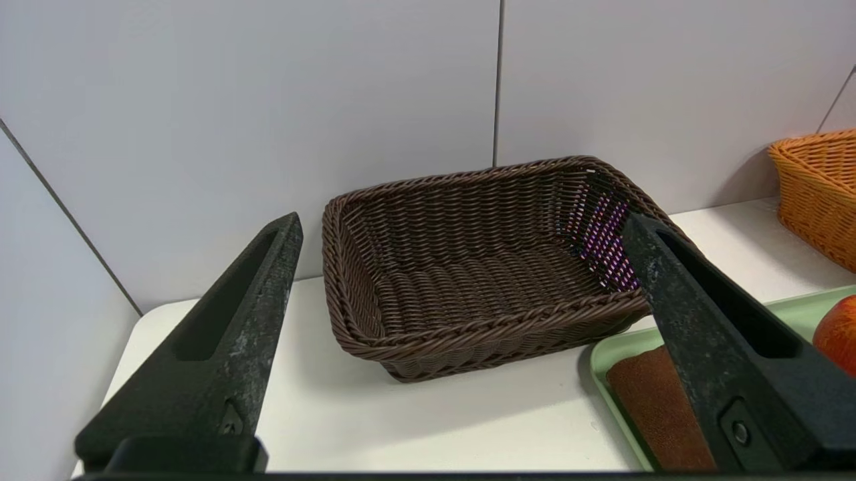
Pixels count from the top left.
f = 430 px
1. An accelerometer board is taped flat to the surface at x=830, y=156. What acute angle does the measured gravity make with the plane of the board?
19 degrees
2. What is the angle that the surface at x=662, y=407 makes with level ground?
47 degrees
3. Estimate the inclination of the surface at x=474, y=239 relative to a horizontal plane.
80 degrees
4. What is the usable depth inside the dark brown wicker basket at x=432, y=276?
0.10 m
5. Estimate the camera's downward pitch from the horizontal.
39 degrees
